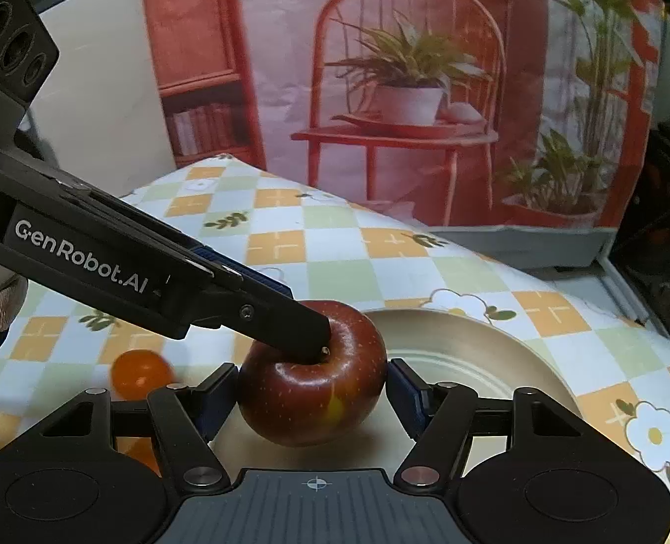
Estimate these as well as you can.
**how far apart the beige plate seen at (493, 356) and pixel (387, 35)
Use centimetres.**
Just about 66.3 cm.

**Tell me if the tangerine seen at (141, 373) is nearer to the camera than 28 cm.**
yes

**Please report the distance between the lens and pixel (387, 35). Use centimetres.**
61.9 cm.

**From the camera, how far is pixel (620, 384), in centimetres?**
19.7 cm from the camera.

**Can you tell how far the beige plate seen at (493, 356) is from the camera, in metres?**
Somewhere near 0.206 m.

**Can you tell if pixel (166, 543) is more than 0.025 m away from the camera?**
yes

